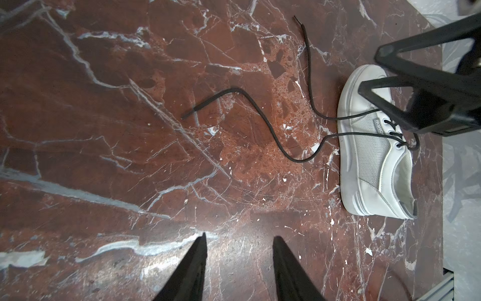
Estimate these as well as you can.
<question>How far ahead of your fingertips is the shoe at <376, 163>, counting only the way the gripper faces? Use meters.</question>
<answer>It's 0.153 m.</answer>
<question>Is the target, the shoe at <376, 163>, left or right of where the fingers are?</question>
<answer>From what I can see, right.</answer>
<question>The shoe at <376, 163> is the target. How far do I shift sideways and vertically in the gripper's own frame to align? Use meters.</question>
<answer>The gripper should go 0.207 m to the right and 0.043 m down.</answer>
